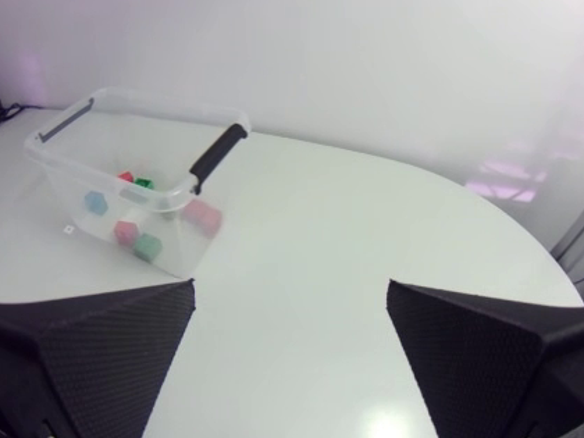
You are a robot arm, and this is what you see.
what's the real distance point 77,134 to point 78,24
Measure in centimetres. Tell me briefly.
The real-world distance between point 77,134 and point 78,24 is approximately 41.1 centimetres.

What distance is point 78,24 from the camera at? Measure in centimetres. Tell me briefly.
The camera sees point 78,24 at a depth of 53.1 centimetres.

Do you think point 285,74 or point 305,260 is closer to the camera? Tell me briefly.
In the comparison between point 285,74 and point 305,260, the closer to the camera is point 305,260.

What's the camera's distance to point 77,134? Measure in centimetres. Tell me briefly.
Looking through the camera, point 77,134 is about 39.9 centimetres away.

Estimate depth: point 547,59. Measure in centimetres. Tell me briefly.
The camera sees point 547,59 at a depth of 44.6 centimetres.

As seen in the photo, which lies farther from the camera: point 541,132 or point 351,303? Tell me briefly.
Depth comparison of point 541,132 and point 351,303: the farther is point 541,132.

